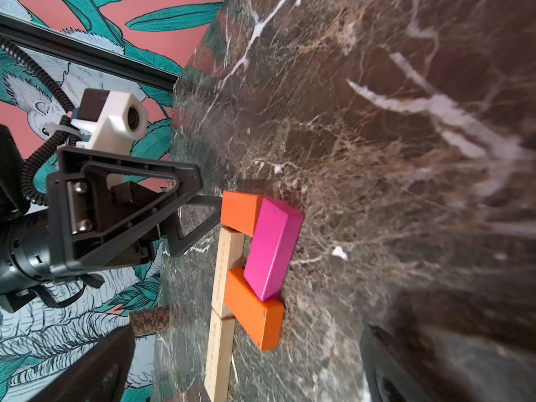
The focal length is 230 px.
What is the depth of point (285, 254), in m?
0.15
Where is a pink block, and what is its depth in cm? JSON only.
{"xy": [281, 219], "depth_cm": 14.4}
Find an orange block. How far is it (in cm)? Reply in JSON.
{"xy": [258, 314], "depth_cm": 15.8}
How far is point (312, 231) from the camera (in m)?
0.14
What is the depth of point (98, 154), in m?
0.14
